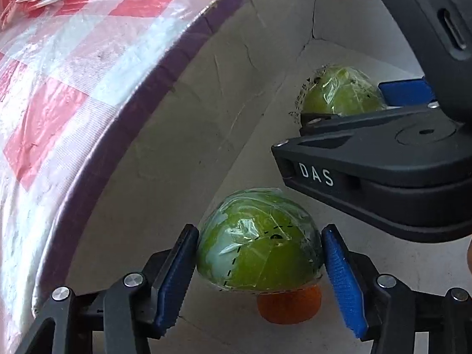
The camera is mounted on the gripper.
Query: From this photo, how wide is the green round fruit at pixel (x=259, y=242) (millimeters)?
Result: Looks like 50 mm.
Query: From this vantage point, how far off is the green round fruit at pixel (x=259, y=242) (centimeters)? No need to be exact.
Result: It's roughly 9 cm from the lens.
